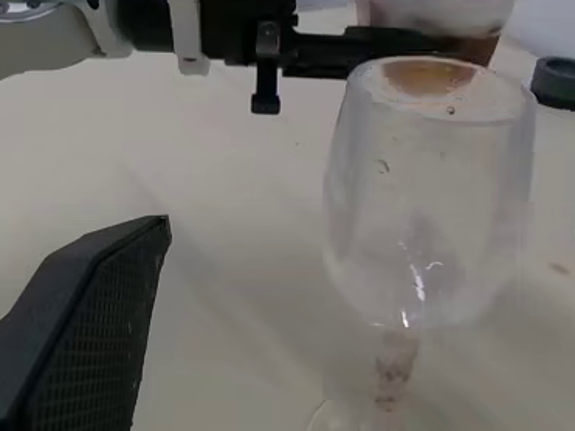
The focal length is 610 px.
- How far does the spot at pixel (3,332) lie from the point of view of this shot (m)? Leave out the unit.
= 0.067
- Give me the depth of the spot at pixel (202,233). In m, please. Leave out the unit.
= 0.398
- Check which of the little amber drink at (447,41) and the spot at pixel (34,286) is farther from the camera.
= little amber drink at (447,41)
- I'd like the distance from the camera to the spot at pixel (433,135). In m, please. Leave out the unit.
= 0.171
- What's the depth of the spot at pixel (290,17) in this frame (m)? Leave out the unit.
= 0.236
